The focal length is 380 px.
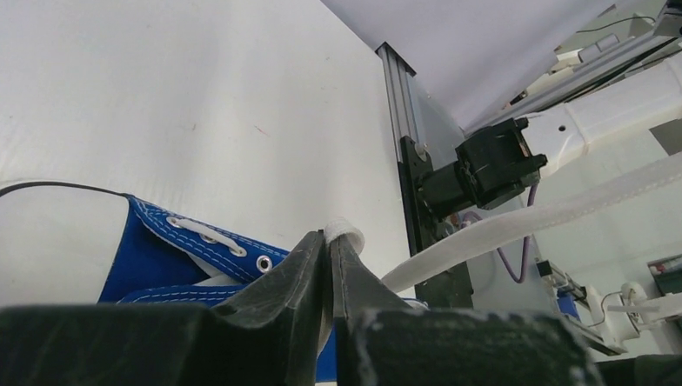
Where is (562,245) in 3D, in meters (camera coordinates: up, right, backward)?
(-0.312, 1.313, -2.218)

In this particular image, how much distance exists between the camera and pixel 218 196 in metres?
0.264

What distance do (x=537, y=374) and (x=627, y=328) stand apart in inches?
45.28

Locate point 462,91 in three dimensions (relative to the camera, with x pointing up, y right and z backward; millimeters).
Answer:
(201, 241, -749)

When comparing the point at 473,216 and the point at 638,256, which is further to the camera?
the point at 638,256

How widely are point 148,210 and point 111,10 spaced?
0.174 meters

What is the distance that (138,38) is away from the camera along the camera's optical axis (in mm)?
269

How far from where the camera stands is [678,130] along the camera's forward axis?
0.721m

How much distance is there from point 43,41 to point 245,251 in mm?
172

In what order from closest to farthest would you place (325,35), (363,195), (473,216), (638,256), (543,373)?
(543,373), (363,195), (325,35), (473,216), (638,256)

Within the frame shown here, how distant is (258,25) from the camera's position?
1.292ft

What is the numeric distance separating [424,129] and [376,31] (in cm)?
18.2

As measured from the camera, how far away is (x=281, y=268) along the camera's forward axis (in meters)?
0.103

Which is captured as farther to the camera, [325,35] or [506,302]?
[506,302]

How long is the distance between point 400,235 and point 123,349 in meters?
0.411

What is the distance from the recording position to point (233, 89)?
12.69 inches

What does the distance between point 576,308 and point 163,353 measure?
1.071m

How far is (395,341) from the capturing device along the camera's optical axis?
0.032m

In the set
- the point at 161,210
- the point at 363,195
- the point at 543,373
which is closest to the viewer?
the point at 543,373

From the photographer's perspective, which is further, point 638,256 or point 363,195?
point 638,256

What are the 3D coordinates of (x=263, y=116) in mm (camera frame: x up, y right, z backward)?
(68, -69, -337)

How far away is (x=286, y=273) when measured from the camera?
9.9 centimetres

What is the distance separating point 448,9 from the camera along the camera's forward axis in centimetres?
60.2
